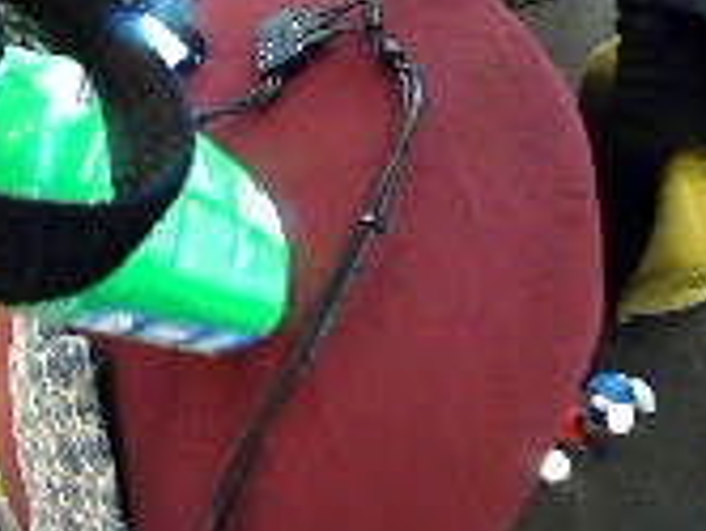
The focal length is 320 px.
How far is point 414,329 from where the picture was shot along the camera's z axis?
0.146 meters

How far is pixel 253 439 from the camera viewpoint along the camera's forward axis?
0.482 feet

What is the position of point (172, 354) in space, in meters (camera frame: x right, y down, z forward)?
(-0.125, 0.063, 0.196)

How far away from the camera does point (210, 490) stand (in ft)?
0.505

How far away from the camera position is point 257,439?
0.147 meters

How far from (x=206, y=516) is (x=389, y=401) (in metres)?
0.138

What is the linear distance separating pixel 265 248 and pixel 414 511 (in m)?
0.148

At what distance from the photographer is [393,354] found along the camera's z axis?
0.478 feet

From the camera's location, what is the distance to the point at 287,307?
0.579ft

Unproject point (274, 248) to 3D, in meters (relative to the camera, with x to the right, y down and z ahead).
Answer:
(-0.043, -0.010, 0.175)

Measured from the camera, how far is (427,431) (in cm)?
12.9

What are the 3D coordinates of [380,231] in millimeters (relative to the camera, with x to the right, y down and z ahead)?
(14, -17, 163)

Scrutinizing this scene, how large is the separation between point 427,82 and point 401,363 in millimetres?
167

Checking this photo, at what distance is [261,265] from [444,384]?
0.344ft

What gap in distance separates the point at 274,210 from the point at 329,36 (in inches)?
6.44

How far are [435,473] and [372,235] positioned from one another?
0.114m

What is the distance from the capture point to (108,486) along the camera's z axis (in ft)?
0.528

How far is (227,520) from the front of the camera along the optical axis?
0.461 ft
